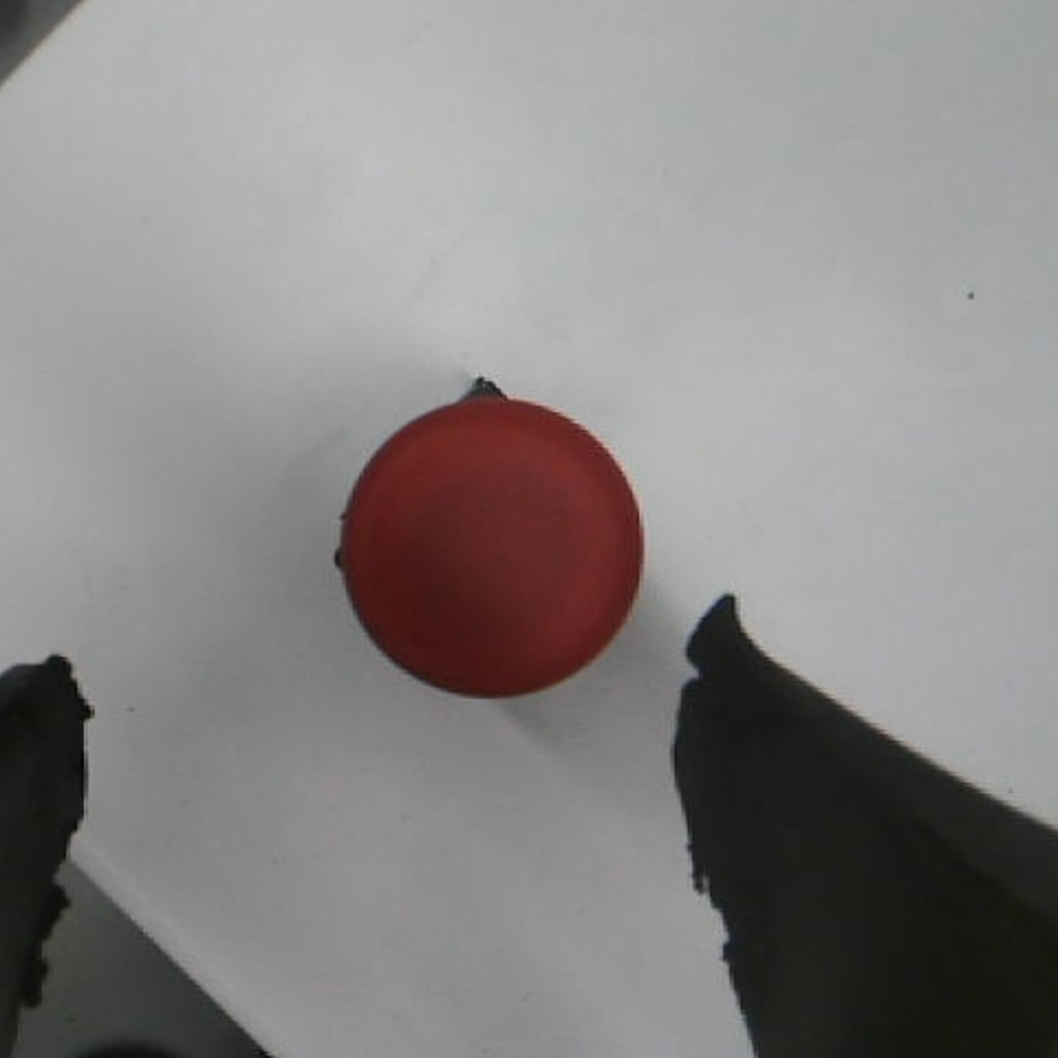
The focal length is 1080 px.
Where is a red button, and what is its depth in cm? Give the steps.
Position in the image: (492, 527)
Endpoints: (360, 614), (626, 481)
Size in pixels = √((626 - 360)² + (614 - 481)²) = 297 px
Actual size ≈ 3.7 cm
Depth = focal length · actual size / size in pixels = 1080 · 3.7 / 297 = 13.5 cm
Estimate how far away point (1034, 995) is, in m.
0.065
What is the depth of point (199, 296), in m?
0.208
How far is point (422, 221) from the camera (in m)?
0.207
